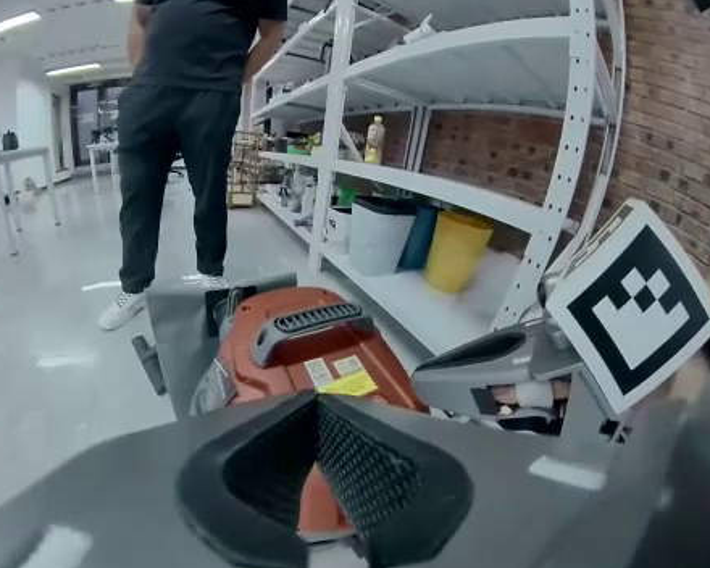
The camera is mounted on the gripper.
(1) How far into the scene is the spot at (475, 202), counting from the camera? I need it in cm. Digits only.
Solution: 56.3
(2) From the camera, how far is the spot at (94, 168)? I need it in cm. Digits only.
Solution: 218.6
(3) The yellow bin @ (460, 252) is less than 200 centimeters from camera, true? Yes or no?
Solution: Yes.
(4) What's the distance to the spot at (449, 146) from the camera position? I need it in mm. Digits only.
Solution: 1248
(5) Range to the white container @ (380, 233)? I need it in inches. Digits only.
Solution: 35.1
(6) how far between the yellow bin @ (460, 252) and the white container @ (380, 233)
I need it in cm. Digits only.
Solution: 30.6
